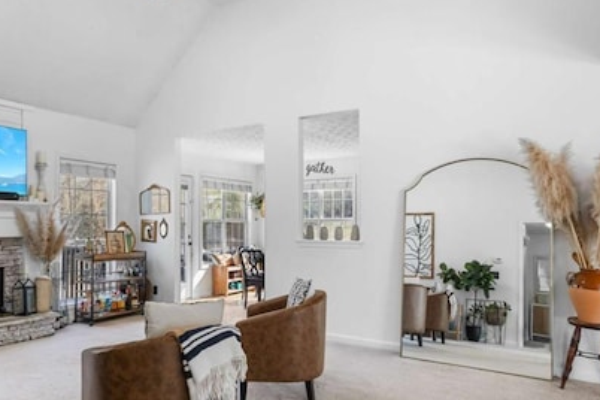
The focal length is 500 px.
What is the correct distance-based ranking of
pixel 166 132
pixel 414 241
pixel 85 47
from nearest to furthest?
pixel 414 241
pixel 85 47
pixel 166 132

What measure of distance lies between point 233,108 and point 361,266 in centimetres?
245

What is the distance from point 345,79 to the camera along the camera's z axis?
5170mm

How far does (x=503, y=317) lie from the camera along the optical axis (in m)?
4.24

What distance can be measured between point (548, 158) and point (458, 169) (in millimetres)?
799

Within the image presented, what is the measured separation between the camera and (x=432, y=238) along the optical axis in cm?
459

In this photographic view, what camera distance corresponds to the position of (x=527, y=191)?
4.23 m

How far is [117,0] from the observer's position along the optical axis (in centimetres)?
531

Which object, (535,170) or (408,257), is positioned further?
(408,257)

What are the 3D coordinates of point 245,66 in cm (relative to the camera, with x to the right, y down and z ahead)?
(-65, -157, 589)

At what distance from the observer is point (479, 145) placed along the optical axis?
4.47m

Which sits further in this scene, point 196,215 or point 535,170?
point 196,215

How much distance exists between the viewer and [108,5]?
17.4 feet

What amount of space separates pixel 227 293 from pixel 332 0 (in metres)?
5.45

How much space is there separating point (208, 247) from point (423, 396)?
612 centimetres

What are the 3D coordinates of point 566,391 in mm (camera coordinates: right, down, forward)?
(1933, 1397, 3726)

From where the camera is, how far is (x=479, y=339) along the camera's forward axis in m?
4.31

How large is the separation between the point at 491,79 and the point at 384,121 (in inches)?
40.1

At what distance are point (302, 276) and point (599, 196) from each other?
286 cm

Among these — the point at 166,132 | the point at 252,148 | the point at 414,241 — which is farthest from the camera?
the point at 252,148

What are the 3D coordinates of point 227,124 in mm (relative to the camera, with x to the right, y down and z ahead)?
(-882, -911, 6048)

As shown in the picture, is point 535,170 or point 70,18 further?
point 70,18

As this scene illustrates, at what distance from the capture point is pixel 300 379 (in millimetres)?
3364
